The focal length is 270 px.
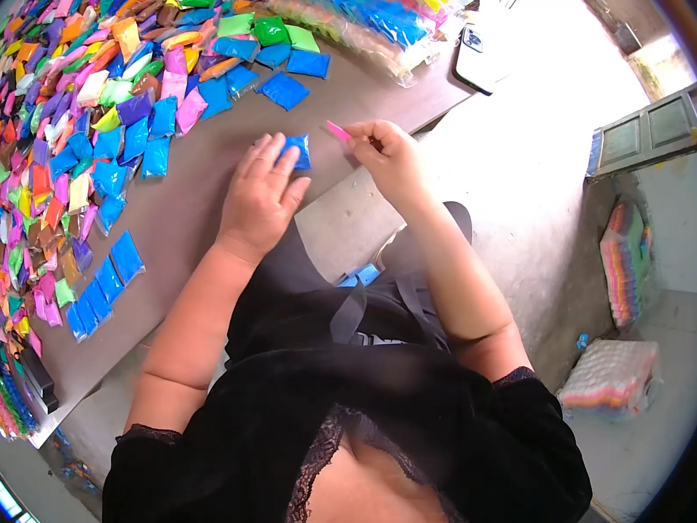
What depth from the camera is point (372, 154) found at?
11.25 inches

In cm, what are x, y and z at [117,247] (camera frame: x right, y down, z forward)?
(-36.1, -2.0, 30.5)

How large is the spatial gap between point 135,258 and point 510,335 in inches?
20.69

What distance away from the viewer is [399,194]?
28.5 cm

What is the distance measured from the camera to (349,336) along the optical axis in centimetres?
31.2

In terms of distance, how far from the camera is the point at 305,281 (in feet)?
1.448

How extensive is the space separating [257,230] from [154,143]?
233 mm

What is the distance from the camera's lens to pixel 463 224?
0.546 metres

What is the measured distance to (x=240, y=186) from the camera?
0.275 metres

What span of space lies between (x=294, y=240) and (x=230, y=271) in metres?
0.258

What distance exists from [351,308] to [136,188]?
0.375 meters

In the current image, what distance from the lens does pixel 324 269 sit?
3.193 ft

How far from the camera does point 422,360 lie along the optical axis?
28.7cm

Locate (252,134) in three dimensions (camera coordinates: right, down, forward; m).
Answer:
(-0.131, -0.178, 0.326)

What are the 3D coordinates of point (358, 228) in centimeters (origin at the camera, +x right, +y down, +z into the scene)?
(3.9, -12.7, 101.8)

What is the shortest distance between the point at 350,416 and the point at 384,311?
207 mm

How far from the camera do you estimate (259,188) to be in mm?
272
